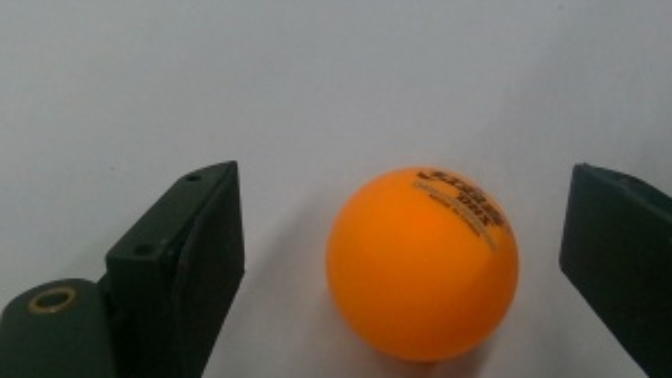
Question: I'm about to grab the orange ball. How wide is it?
Answer: About 3.7cm.

Question: What's the camera's distance to the orange ball?
Answer: It's about 8.7cm away.

